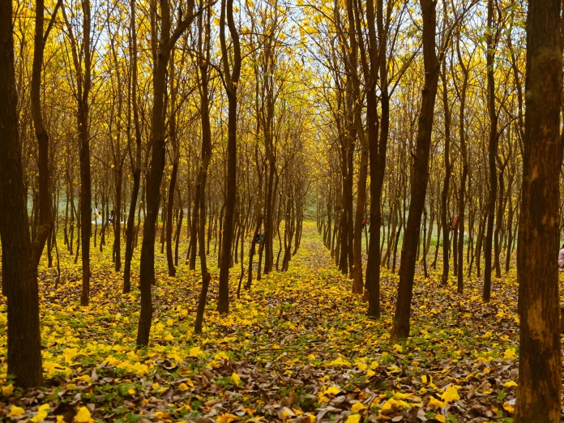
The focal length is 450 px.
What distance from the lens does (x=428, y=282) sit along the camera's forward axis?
16803mm

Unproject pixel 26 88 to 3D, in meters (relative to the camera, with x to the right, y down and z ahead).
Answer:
(-7.61, -3.65, 13.04)

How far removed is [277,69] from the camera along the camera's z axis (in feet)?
51.1

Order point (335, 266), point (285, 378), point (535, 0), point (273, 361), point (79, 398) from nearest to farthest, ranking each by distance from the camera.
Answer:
point (535, 0) → point (79, 398) → point (285, 378) → point (273, 361) → point (335, 266)

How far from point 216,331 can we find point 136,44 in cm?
835

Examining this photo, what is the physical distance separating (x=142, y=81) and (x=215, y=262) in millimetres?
9694

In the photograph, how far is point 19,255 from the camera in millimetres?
4065

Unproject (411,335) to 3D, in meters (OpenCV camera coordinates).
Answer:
(2.47, 2.38, 8.60)

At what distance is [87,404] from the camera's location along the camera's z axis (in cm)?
417

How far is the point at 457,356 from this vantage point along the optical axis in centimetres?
705

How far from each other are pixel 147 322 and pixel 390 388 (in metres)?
4.06

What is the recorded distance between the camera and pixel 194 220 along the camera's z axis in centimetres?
1618

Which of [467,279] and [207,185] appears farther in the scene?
[207,185]

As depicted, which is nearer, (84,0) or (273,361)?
(273,361)

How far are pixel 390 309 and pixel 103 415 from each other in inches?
345

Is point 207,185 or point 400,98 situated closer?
point 400,98

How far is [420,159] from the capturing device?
306 inches

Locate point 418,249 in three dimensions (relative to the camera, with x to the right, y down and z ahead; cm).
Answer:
(720, 203, 2373)

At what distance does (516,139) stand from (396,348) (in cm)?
1426

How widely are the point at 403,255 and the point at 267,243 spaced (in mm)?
10023

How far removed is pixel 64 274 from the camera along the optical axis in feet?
51.7

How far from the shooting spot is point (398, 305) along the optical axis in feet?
26.8

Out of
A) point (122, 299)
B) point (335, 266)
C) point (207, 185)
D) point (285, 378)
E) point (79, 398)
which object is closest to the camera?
point (79, 398)
